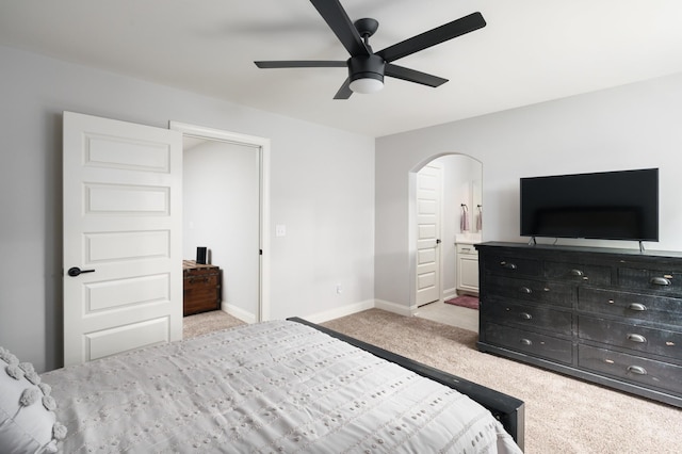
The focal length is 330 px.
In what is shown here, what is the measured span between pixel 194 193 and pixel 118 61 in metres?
3.10

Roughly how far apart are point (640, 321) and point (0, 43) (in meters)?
4.93

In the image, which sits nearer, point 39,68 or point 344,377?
point 344,377

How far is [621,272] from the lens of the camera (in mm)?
2535

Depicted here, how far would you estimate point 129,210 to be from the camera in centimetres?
269

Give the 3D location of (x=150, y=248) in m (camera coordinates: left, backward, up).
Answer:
(1.61, -2.82, -0.19)

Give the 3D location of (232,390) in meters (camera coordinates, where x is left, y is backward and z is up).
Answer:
(0.43, -1.32, -0.65)

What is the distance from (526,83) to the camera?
9.40 ft

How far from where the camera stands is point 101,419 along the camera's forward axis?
1.12m

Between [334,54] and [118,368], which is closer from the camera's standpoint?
[118,368]

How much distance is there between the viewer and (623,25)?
6.61ft

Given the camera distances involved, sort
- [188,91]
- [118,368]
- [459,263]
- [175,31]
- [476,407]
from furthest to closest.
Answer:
[459,263]
[188,91]
[175,31]
[118,368]
[476,407]

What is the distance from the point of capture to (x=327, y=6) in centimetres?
140

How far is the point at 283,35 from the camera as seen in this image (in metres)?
2.15

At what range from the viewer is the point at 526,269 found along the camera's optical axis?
301cm

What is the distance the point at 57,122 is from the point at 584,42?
378 cm

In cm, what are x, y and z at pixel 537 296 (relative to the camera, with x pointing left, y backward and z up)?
(-175, -296, -62)

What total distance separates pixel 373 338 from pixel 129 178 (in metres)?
2.83

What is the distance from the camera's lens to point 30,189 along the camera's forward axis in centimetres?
240

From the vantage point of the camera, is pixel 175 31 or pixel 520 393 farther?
pixel 520 393

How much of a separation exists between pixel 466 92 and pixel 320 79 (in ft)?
4.46

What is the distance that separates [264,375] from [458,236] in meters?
4.97

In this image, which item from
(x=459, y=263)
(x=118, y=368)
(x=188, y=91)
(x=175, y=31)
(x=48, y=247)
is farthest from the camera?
(x=459, y=263)
